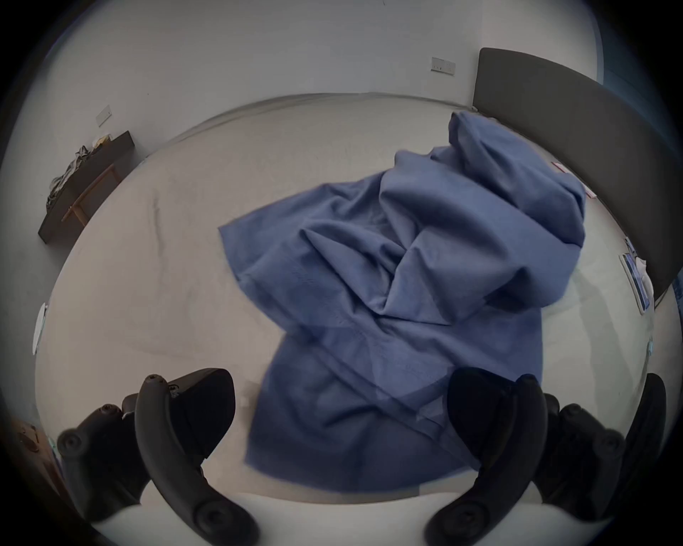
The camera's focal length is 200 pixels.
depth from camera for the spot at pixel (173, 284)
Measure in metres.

About 0.141 metres from the camera.

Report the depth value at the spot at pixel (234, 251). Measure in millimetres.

The depth is 159 millimetres.

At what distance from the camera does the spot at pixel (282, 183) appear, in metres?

Approximately 0.219 metres.

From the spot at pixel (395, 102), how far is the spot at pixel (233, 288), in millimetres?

~905 millimetres

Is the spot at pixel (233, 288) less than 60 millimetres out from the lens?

No.

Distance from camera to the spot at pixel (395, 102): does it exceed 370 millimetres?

Yes.

